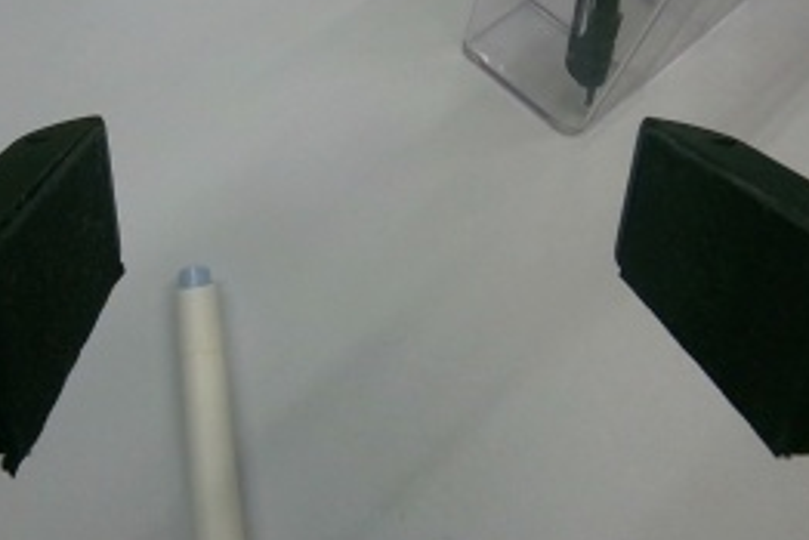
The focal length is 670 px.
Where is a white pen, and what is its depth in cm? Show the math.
Pixel: (205, 402)
Edge pixels: (184, 413), (233, 409)
Span in pixels = √((233 − 184)² + (413 − 409)²) = 49 px
Actual span ≈ 1.4 cm
Distance = focal length × actual span / span in pixels = 670 × 1.4 / 49 = 19.1 cm
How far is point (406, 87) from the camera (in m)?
0.26
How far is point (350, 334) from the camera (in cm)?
21.0
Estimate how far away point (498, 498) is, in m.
0.19
